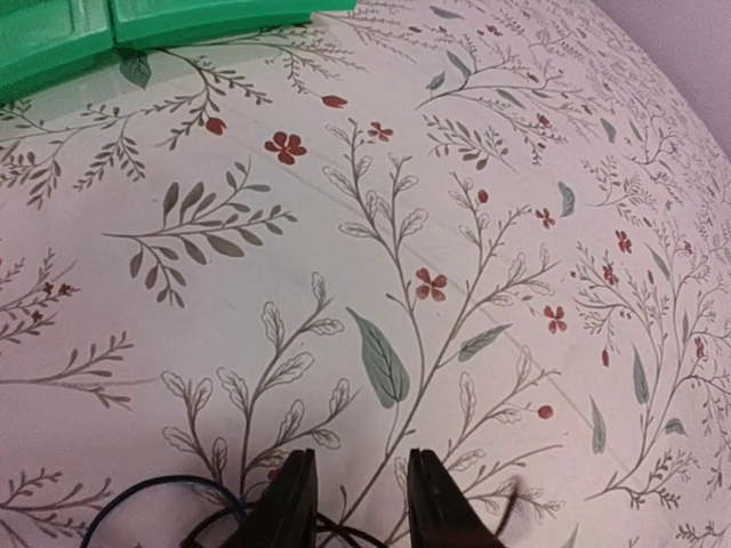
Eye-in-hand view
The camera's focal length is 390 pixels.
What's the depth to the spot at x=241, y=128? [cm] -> I'd say 14.9 cm.
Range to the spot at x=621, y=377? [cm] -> About 15.5 cm.
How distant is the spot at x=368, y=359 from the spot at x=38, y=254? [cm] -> Best guess: 12.1 cm.
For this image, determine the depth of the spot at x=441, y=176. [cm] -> About 17.0 cm from the camera.
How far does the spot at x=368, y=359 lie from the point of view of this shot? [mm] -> It's 124 mm away.
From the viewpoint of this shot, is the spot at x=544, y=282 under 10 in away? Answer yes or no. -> Yes
